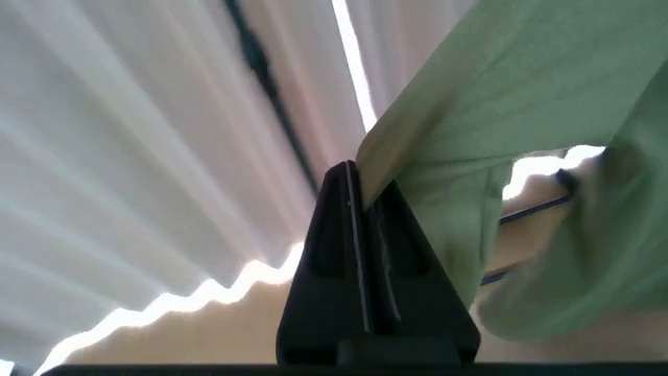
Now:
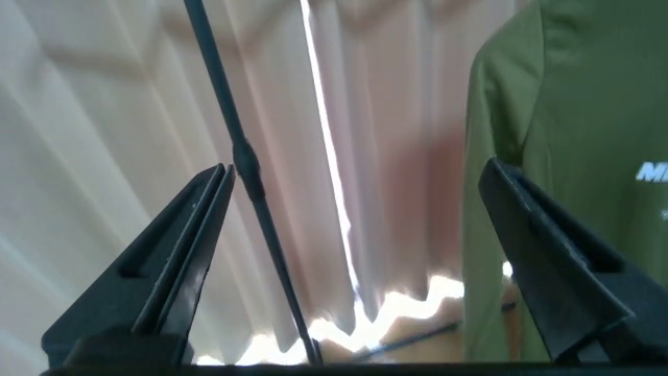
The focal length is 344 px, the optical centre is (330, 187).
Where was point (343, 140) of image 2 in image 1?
[365, 28]
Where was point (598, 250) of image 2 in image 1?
on the gripper
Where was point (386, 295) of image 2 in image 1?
hidden
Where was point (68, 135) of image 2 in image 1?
[82, 47]
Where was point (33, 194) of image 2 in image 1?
[68, 113]
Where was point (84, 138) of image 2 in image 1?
[97, 49]
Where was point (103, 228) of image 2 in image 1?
[139, 143]
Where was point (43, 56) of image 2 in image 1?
out of view
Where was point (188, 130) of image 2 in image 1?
[198, 31]
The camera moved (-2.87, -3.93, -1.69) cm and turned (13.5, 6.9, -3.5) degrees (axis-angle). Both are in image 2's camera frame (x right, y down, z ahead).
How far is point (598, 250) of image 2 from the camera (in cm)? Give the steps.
In image 1: it moves with the camera, so can't triangulate
Estimated depth: about 10.7 cm
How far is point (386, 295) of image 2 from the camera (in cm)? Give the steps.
In image 1: hidden, so can't triangulate
Estimated depth: about 113.4 cm
